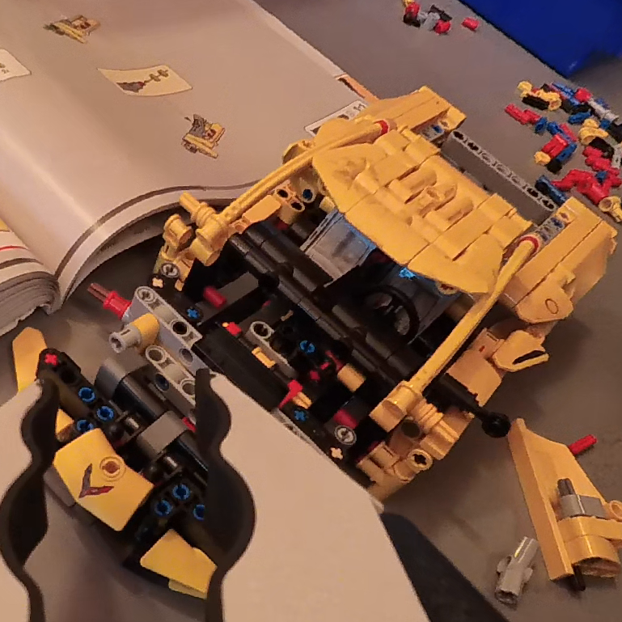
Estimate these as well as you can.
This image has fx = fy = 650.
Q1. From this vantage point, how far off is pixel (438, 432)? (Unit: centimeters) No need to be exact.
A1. Approximately 21 cm.

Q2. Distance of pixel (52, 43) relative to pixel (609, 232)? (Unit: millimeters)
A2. ~249 mm

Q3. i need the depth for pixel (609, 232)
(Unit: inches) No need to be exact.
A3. Around 13 in.

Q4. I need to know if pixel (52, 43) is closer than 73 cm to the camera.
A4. Yes.

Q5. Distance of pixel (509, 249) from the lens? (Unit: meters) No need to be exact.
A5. Roughly 0.24 m.

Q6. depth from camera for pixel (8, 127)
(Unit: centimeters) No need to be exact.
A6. The camera is 23 cm from pixel (8, 127).

